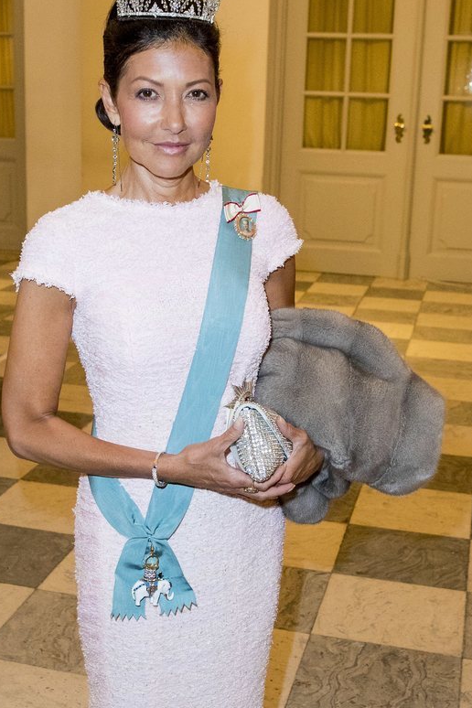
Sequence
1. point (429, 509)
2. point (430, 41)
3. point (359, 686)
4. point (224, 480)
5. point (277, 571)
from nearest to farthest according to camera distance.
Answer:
point (224, 480), point (277, 571), point (359, 686), point (429, 509), point (430, 41)

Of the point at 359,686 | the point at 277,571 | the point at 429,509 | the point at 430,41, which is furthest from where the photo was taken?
the point at 430,41

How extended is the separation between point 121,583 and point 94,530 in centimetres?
8

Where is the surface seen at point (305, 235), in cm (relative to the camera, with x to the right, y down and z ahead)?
(55, -94, 893)

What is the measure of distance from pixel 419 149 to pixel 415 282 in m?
0.99

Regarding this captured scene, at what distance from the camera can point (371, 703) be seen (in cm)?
269

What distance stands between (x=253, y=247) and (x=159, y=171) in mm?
172

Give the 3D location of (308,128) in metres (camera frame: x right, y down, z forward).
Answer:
(0.55, -1.73, 8.69)

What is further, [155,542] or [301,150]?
[301,150]

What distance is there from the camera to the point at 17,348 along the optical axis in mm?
1438

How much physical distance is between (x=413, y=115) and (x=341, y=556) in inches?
218

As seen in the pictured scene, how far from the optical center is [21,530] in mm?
3645

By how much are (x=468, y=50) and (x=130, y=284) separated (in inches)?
293

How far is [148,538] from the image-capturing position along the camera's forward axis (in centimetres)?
148

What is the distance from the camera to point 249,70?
8279mm

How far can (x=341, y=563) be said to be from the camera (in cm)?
353

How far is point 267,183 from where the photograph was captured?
28.2ft

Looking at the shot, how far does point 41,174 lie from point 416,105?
2.92 meters

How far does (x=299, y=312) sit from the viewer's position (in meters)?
1.60

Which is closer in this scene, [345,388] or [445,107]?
[345,388]

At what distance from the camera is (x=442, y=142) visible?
8.49 meters

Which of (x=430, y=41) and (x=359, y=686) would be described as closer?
(x=359, y=686)

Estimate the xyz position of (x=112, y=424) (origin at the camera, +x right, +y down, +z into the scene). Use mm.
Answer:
(-170, 97, 1483)
